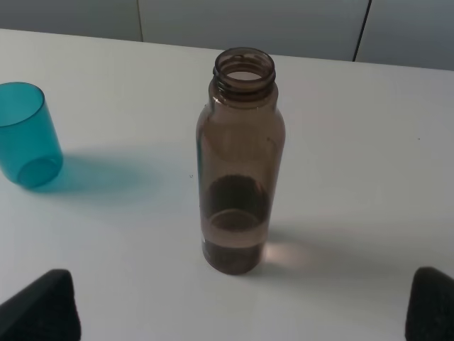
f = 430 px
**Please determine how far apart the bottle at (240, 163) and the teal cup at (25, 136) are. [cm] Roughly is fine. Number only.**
24

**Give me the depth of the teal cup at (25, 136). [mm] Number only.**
420

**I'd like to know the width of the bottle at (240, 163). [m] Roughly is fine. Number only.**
0.06

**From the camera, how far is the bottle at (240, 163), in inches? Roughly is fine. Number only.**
12

